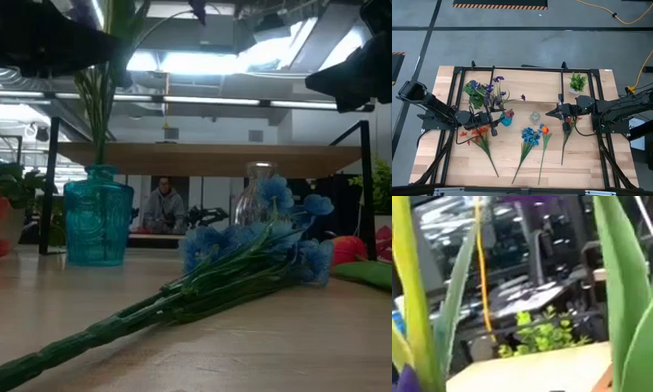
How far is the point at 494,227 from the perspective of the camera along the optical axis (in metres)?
3.632

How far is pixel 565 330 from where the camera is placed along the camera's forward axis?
1.853ft

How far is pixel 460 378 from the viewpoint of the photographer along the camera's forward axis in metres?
0.464

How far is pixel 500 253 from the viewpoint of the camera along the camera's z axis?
142.92 inches

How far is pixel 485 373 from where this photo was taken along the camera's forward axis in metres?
0.450

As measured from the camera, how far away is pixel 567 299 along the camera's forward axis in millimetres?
2197

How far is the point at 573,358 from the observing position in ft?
1.315

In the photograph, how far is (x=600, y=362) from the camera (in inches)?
14.52
